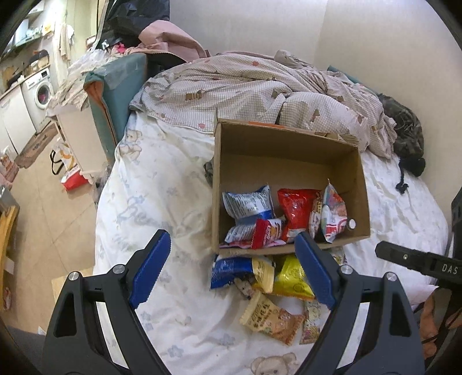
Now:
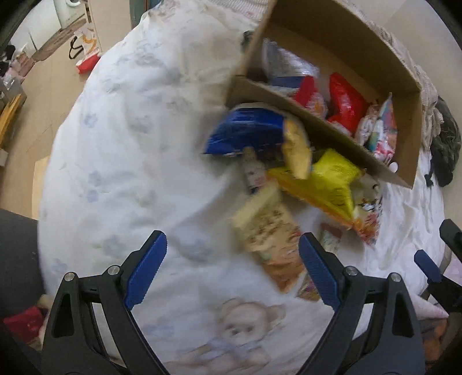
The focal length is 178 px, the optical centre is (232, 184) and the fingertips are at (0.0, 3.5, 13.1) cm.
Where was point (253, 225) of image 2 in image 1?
[254, 317]
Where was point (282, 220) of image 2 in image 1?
[270, 309]
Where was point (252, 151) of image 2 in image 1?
[239, 279]
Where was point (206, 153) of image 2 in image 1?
[212, 288]
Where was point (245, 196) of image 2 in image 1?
[244, 301]
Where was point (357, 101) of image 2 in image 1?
[304, 199]
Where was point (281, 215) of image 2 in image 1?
[269, 307]
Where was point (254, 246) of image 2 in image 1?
[258, 328]
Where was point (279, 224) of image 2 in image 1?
[269, 312]
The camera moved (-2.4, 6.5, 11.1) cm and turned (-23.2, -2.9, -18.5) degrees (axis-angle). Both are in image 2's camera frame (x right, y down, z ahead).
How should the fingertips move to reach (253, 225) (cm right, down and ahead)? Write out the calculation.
In image 1: (254, 317)
Lens distortion: too large to triangulate
Depth by eye ≈ 14.5 cm
Right of the camera = (x − centre x) × depth / focal length = (253 − 232) × 14.5 / 178 = 1.7 cm
Down from the camera = (y − centre y) × depth / focal length = (225 − 184) × 14.5 / 178 = 3.3 cm
From the fingertips = (right, down, depth) − fingertips = (1.7, 3.3, 14.5) − (0.0, 3.5, 13.1) = (1.7, -0.2, 1.4) cm
Between the fingers? maybe
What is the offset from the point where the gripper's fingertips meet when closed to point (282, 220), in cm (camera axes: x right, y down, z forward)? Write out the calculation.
In image 1: (270, 309)
Lens distortion: too large to triangulate
Depth by eye ≈ 16.0 cm
Right of the camera ≈ 4.7 cm
Down from the camera ≈ 3.3 cm
From the fingertips = (right, down, depth) − fingertips = (4.7, 3.3, 16.0) − (0.0, 3.5, 13.1) = (4.7, -0.2, 2.9) cm
Between the fingers? no
